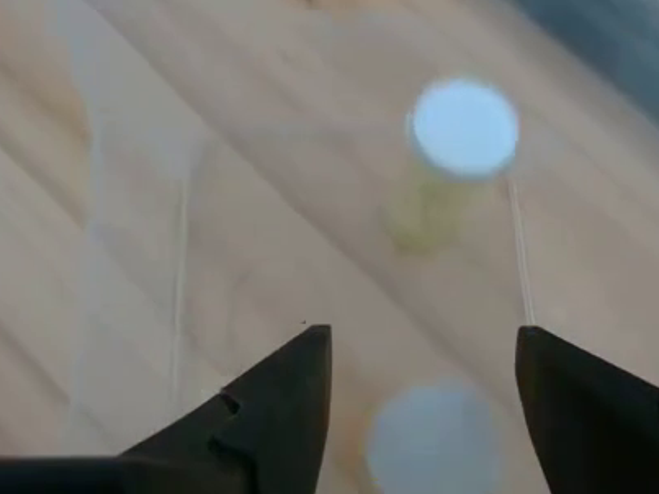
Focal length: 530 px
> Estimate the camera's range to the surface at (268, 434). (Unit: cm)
6.3 cm
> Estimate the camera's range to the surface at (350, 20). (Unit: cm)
21.5 cm
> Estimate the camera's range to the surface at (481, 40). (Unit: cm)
21.4 cm
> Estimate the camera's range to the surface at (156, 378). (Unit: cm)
17.0 cm
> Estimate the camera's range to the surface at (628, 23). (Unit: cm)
21.5 cm
